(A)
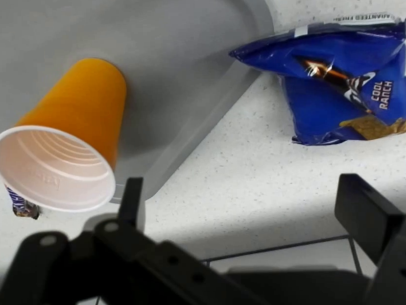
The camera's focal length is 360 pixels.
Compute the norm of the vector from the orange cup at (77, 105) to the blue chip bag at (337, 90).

About 18.1 centimeters

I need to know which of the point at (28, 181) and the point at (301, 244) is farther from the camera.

The point at (301, 244)

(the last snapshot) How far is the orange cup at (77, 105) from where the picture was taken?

About 25.6 centimeters

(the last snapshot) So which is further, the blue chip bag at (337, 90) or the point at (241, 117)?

The point at (241, 117)

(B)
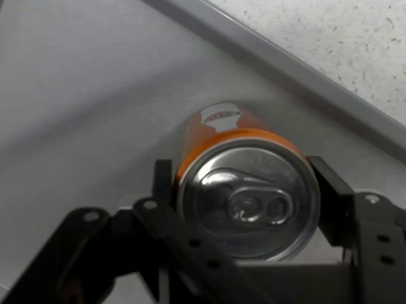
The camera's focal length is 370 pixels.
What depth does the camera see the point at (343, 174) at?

About 25.6 centimeters

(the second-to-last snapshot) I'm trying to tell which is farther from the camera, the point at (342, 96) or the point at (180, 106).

The point at (180, 106)

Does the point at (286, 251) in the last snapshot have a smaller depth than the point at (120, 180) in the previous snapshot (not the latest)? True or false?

True

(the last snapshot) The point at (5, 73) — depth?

About 24.0 centimeters

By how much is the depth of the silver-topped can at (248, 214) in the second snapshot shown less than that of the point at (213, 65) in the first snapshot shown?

16.9 centimeters

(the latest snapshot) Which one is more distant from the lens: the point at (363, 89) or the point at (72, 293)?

The point at (363, 89)

